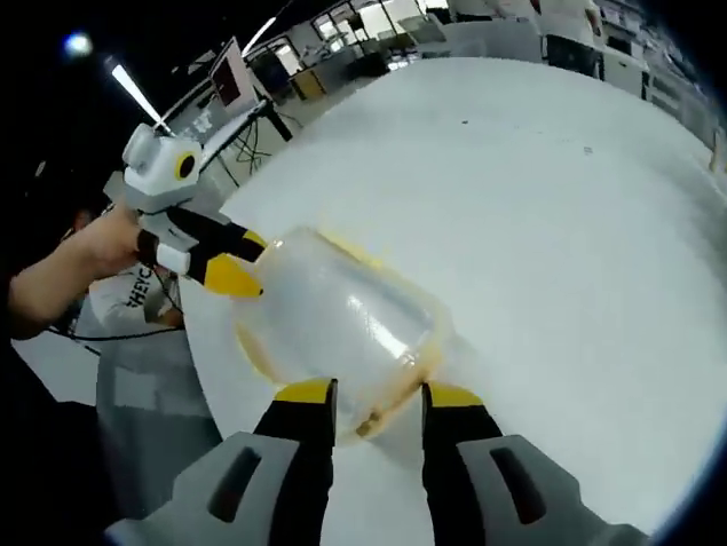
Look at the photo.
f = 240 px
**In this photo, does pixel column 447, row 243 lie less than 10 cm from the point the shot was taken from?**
Nope.

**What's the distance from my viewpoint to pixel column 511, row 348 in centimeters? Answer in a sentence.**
The depth of pixel column 511, row 348 is 15.7 cm.

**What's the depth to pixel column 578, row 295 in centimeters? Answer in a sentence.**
The depth of pixel column 578, row 295 is 14.6 cm.

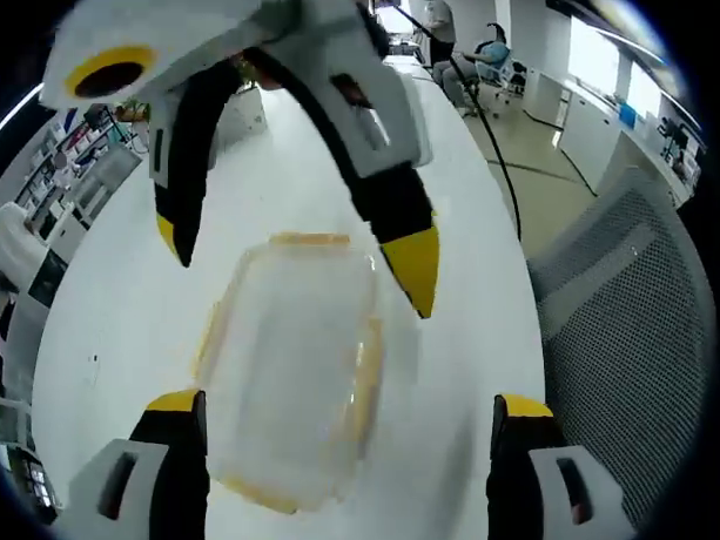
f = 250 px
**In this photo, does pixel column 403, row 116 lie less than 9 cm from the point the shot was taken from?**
Yep.

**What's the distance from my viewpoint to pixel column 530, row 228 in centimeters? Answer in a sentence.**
The depth of pixel column 530, row 228 is 128.9 cm.

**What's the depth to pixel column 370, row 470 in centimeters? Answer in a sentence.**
The depth of pixel column 370, row 470 is 14.4 cm.

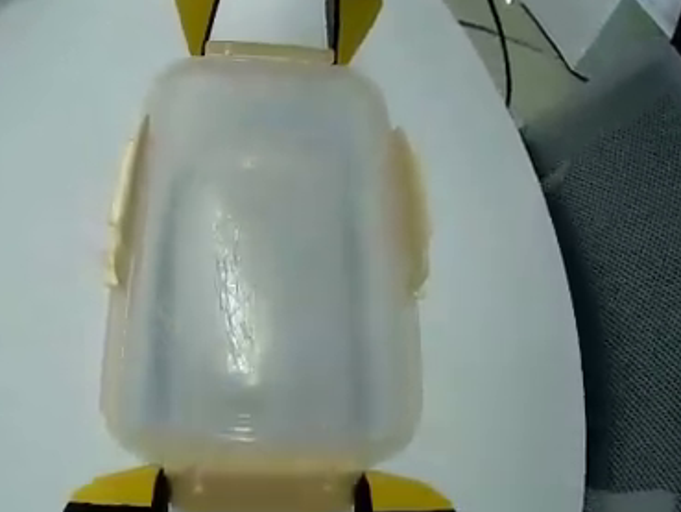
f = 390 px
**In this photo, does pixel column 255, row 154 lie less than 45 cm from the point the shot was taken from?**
Yep.

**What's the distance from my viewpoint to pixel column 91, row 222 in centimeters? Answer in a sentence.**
The depth of pixel column 91, row 222 is 19.2 cm.

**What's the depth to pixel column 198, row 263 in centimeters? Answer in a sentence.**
The depth of pixel column 198, row 263 is 17.1 cm.

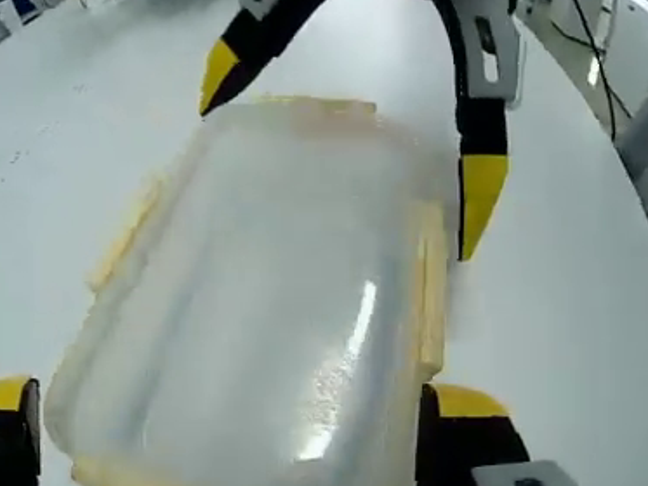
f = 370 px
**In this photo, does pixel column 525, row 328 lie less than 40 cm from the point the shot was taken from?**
Yep.

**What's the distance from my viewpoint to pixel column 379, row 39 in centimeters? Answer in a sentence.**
The depth of pixel column 379, row 39 is 38.1 cm.

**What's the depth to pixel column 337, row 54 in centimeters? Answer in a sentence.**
The depth of pixel column 337, row 54 is 35.4 cm.

